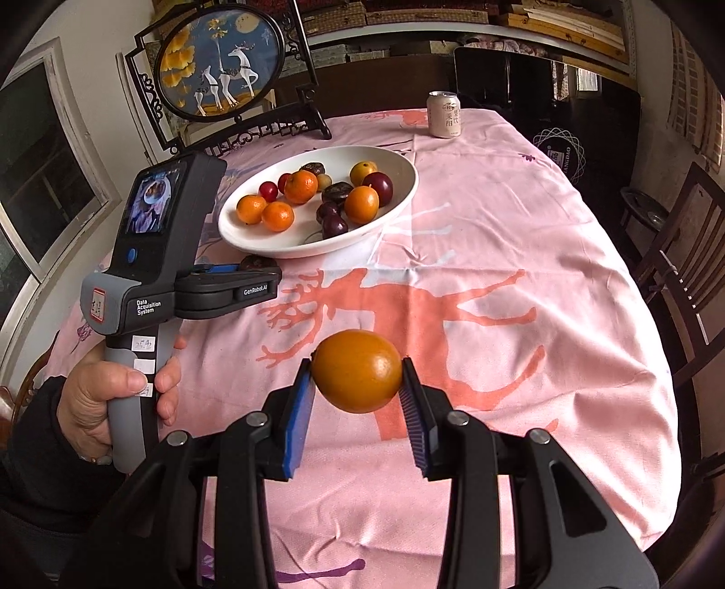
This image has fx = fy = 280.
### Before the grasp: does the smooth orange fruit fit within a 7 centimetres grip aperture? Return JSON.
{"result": true}

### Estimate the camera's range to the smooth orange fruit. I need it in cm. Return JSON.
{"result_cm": 10.6}

